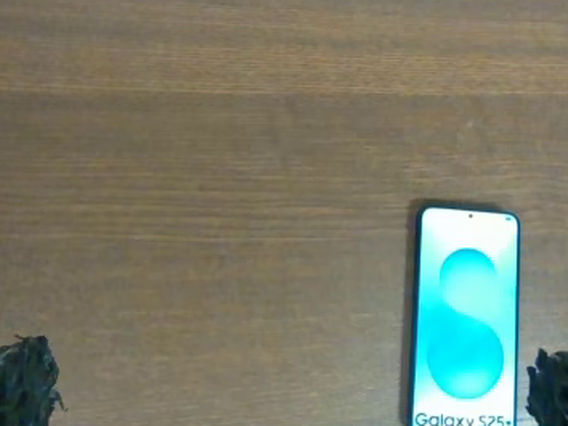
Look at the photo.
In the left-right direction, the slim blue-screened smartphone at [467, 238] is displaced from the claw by 12 cm to the right.
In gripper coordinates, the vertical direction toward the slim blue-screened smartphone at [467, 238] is down.
